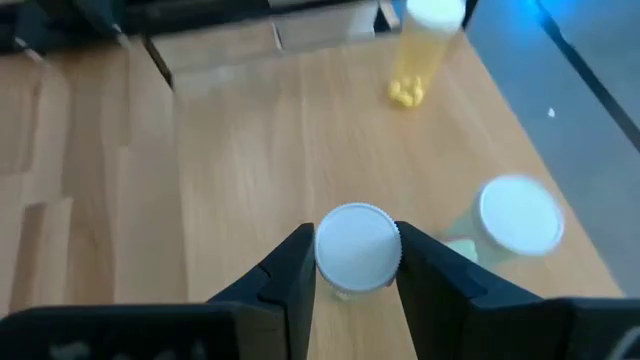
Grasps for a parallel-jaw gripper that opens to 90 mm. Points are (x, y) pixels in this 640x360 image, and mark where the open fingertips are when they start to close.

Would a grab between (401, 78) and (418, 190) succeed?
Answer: No

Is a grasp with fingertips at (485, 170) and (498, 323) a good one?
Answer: Yes

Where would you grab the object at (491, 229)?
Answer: [[441, 186], [518, 296]]

